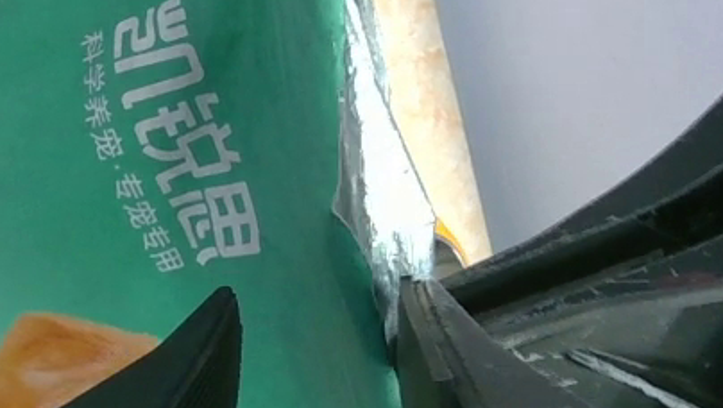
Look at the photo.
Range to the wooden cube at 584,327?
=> I don't see a wooden cube.
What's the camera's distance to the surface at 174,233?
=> Along the camera's viewing axis, the surface at 174,233 is 16.9 cm out.
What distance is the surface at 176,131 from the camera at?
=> The distance between the lens and the surface at 176,131 is 16.3 cm.
